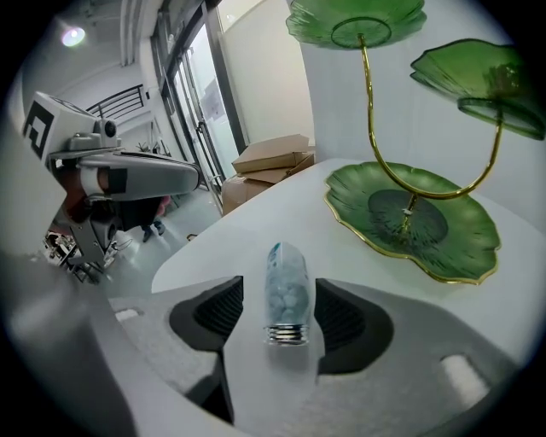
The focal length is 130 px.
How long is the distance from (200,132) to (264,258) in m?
2.075

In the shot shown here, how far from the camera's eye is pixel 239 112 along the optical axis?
102.1 cm

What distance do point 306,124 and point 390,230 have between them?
2.945 feet

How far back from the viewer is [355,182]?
0.633 feet

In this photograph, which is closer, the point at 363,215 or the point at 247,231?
the point at 363,215

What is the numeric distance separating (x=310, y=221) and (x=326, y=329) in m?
0.142

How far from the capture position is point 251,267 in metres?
0.145

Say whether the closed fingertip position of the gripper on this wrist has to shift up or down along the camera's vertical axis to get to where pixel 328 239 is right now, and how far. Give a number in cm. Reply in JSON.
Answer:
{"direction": "up", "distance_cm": 2.3}

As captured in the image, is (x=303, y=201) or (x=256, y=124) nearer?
(x=303, y=201)

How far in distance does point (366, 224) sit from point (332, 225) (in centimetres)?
4.9

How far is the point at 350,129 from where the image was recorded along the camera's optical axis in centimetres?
37.6

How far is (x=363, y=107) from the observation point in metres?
0.304

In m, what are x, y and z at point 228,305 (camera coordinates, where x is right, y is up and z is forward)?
(-0.032, -0.062, 0.074)

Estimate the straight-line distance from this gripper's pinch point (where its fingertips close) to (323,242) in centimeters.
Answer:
8.3

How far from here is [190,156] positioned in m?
2.471

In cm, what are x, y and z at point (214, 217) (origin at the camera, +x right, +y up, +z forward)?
(-85.4, -2.6, 172.2)

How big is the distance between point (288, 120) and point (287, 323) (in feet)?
3.498

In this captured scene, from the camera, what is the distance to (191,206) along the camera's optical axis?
7.279 ft

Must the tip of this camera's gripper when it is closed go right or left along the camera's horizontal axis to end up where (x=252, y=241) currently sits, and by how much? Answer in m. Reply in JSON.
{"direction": "left", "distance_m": 0.026}

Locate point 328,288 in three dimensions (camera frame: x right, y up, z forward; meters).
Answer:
(0.031, -0.044, 0.067)

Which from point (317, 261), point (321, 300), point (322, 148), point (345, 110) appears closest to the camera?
point (321, 300)

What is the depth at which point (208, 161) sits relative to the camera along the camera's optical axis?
1884mm

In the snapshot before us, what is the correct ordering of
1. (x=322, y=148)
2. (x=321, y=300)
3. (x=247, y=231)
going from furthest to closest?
(x=322, y=148)
(x=247, y=231)
(x=321, y=300)

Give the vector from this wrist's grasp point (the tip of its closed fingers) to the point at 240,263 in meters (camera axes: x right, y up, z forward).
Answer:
(-0.037, -0.007, 0.046)

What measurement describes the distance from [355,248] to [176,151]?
3.848m

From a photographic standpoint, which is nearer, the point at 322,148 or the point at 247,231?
the point at 247,231

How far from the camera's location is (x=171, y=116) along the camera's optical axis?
2.072 meters
